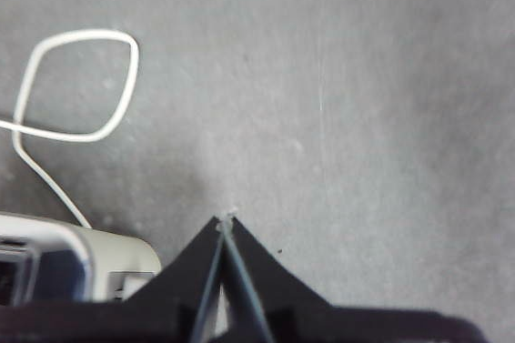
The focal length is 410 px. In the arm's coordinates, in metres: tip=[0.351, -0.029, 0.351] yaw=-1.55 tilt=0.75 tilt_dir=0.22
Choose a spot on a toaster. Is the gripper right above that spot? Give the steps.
Toaster: pixel (34, 259)
Spot straight below the gripper: (284, 278)
Error right in the image ~ -0.176 m
Error up in the image ~ 0.004 m
Image right, in the arm's axes = (cos(yaw), sin(yaw)) = (cos(-1.55), sin(-1.55)) = (0.021, -1.000)
Image up, in the arm's axes = (-sin(yaw), cos(yaw)) = (1.000, 0.021)
Move = error right * image right + error up * image up = -0.176 * (0.021, -1.000) + 0.004 * (1.000, 0.021) = (0.000, 0.176) m
Target = tip + move = (0.351, -0.029) + (0.000, 0.176) = (0.351, 0.147) m
Length of the move = sqrt(0.000**2 + 0.176**2) = 0.176 m
Lined up (within 0.02 m)? 0.176 >= 0.02, so no
